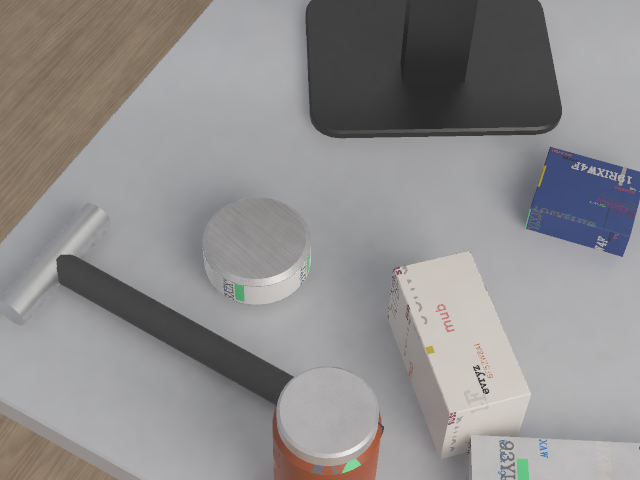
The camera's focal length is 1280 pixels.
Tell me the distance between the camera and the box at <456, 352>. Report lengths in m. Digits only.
0.902
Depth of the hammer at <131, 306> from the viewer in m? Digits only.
0.975
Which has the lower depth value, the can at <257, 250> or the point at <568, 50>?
can at <257, 250>
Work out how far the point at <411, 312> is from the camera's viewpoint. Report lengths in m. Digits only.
0.921
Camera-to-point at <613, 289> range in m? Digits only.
1.020
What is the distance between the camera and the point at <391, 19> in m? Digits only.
1.173
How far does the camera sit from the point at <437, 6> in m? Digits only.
1.052
